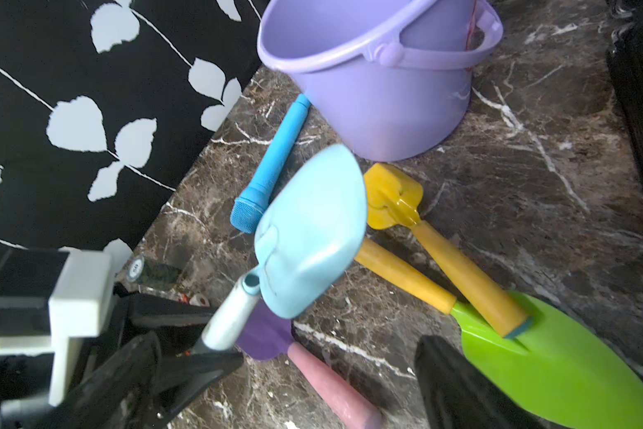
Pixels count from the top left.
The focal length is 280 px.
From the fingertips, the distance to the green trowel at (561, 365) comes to 22.3 cm.
